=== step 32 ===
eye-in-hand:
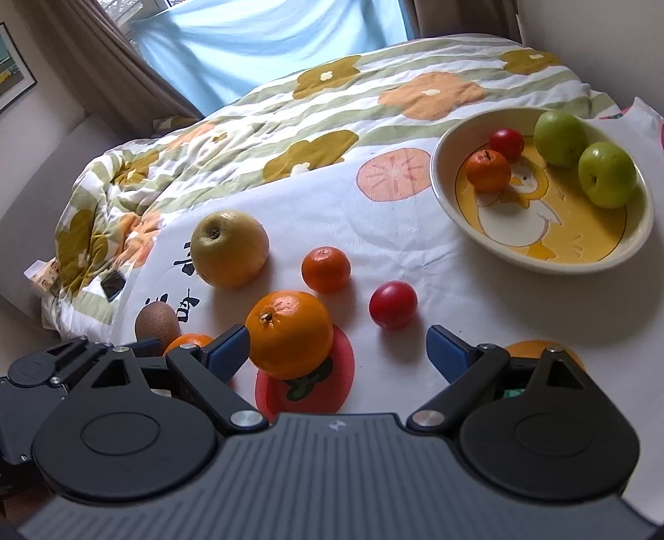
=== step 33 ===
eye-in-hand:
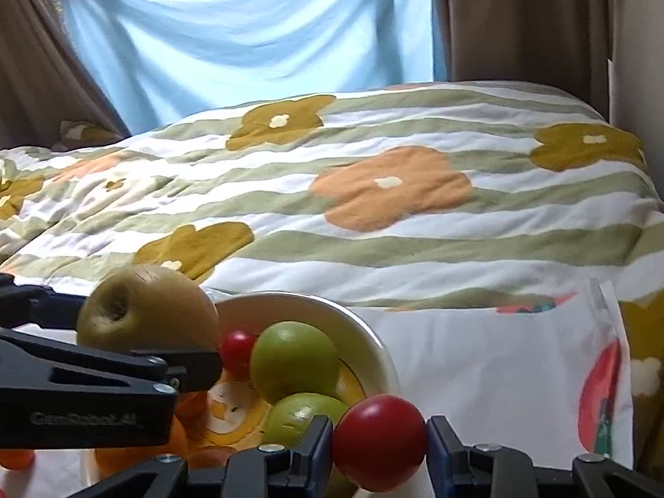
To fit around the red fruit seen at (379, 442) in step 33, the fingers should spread 2.7 cm.
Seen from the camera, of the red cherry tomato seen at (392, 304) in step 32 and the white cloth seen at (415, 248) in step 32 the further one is the white cloth.
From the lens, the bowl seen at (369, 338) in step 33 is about 27.9 cm away.
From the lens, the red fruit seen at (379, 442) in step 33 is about 13.2 cm away.
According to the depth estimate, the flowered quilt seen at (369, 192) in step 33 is 81.3 cm from the camera.
